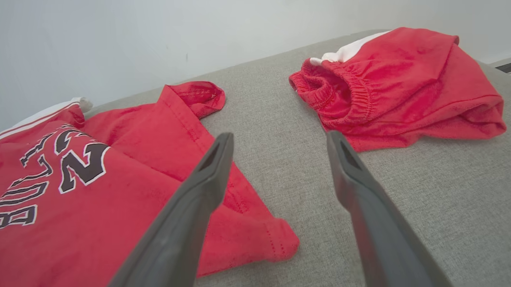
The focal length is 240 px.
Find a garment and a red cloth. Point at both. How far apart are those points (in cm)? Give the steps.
Garment: pixel (83, 178), depth ≈ 20.7 cm
Red cloth: pixel (410, 90), depth ≈ 18.7 cm
Gap across the image ≈ 29.2 cm
Depth gap = 20.7 − 18.7 = 2.0 cm
Straight-line distance = √(gap across the image² + depth gap²) = √(29.2² + 2.0²) = 29.3 cm
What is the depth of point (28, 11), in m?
0.443
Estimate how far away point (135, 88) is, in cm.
55.9
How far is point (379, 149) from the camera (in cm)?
19.7
